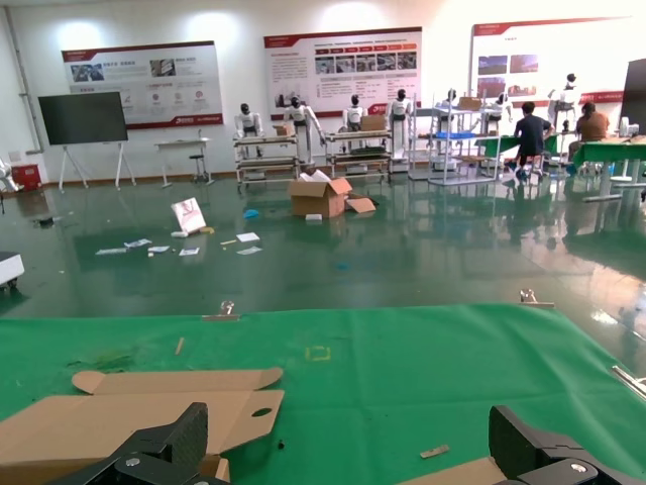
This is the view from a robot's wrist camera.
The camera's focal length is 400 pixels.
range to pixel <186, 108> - 718.7 cm.
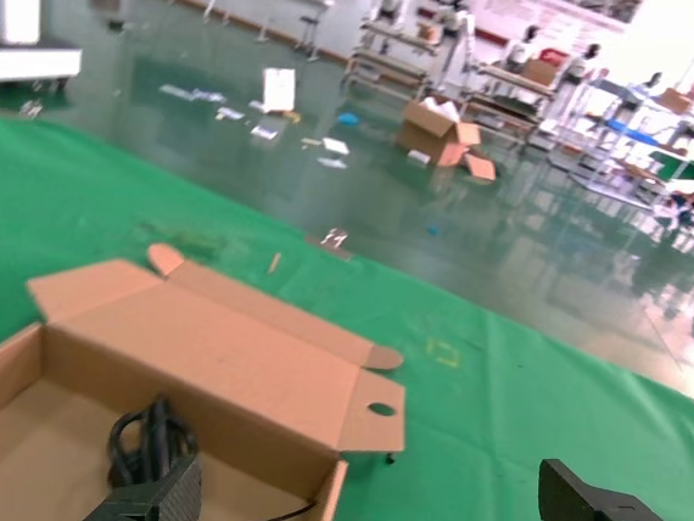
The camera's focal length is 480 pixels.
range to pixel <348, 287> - 62.7 cm.
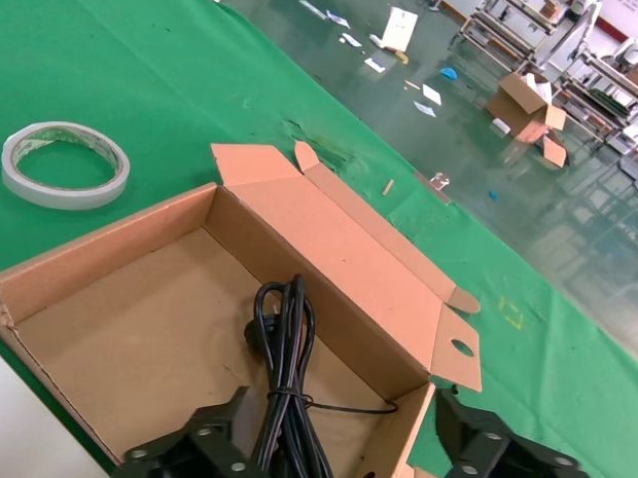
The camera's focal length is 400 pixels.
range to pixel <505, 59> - 599.8 cm.
